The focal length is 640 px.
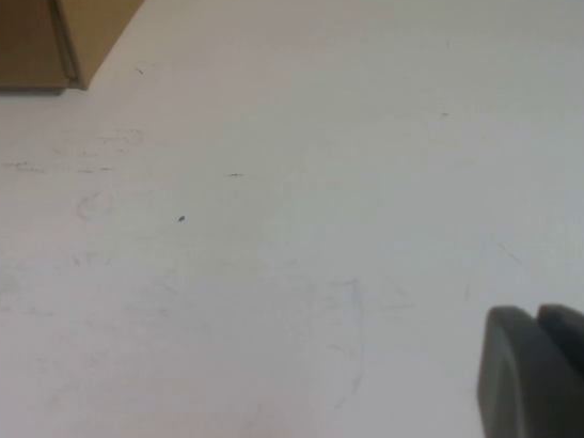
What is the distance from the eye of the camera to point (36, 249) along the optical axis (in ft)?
0.77

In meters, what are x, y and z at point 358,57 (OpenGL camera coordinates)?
(0.036, 0.088, -0.355)

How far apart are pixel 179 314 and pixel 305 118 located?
13.3 centimetres

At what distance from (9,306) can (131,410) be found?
2.50 inches

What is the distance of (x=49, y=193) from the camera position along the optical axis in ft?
0.85

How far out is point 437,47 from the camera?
365mm

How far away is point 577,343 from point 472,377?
10.1cm

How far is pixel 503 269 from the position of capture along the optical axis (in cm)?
22.5

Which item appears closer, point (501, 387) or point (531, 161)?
point (501, 387)

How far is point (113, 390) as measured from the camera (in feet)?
0.60

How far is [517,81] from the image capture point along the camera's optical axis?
33.2 cm

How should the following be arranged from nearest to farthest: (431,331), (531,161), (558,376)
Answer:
(558,376)
(431,331)
(531,161)

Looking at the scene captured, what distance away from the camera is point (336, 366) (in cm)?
19.1

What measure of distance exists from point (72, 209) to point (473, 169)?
16.4cm

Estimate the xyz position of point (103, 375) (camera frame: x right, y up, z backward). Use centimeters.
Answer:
(-5.5, -4.6, -18.9)

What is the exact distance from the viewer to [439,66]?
34.6 cm

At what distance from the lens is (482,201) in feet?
0.84

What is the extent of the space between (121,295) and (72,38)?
0.15 metres

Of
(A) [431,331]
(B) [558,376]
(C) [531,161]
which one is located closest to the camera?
(B) [558,376]

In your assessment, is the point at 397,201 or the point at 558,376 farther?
the point at 397,201

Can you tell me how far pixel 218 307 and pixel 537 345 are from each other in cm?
13.3

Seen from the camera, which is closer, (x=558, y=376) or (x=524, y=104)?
(x=558, y=376)

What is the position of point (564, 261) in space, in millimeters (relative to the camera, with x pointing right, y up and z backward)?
(95, -15, -227)
